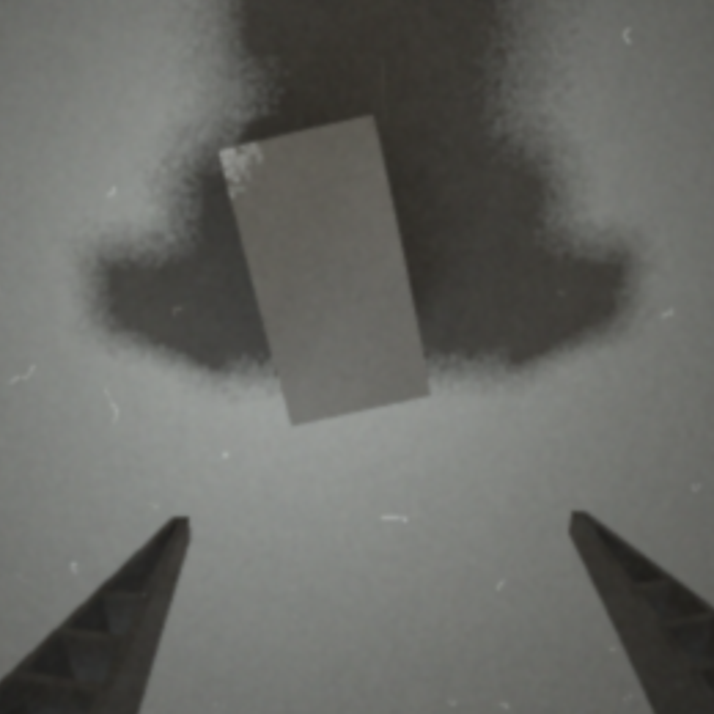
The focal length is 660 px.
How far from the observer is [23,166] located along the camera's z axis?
16.2 centimetres

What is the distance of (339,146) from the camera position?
130 mm

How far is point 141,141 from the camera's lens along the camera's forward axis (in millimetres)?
162

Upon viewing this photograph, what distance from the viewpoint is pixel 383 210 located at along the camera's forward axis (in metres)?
0.135

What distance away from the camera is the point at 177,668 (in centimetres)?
22.1

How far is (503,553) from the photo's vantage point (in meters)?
0.211

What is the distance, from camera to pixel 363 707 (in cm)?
23.2

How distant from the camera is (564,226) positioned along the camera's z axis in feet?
0.581
